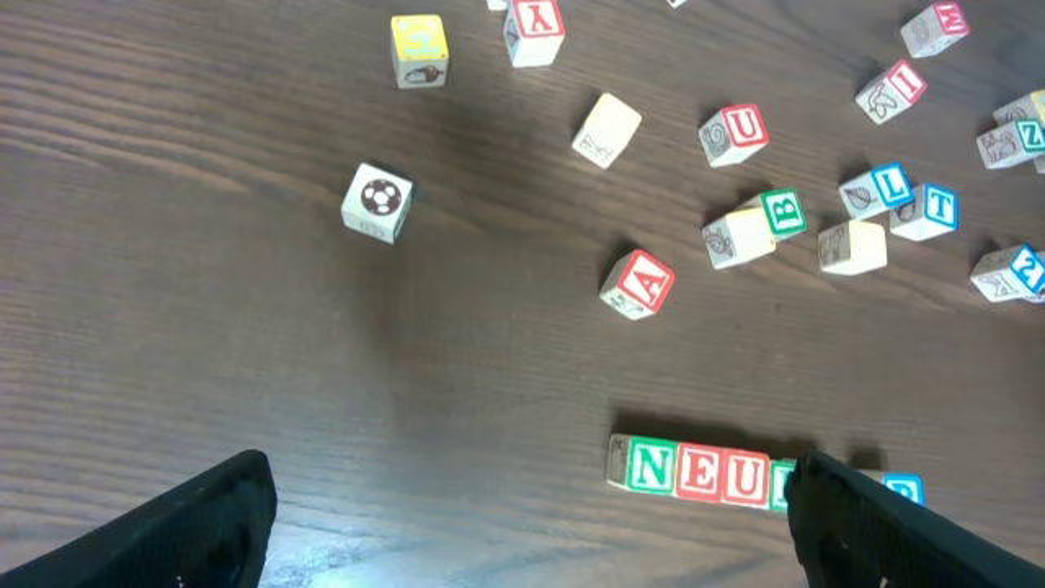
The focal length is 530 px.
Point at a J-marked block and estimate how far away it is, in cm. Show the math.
Position in the image: (893, 90)
Opposite edges: (876, 77), (905, 108)
Size in pixels = √((905 − 876)² + (108 − 77)²) = 42 px
Actual size ≈ 3.3 cm
Depth = focal length × actual size / size in pixels = 530 × 3.3 / 42 = 41.6 cm
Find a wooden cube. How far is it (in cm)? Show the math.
Position in the image: (735, 133)
Opposite edges: (721, 109), (744, 158)
Size in pixels = √((744 − 721)² + (158 − 109)²) = 54 px
Actual size ≈ 3.7 cm
Depth = focal length × actual size / size in pixels = 530 × 3.7 / 54 = 36.3 cm
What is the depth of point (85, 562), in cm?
6.1
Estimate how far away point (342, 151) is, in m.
0.32
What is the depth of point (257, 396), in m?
0.28
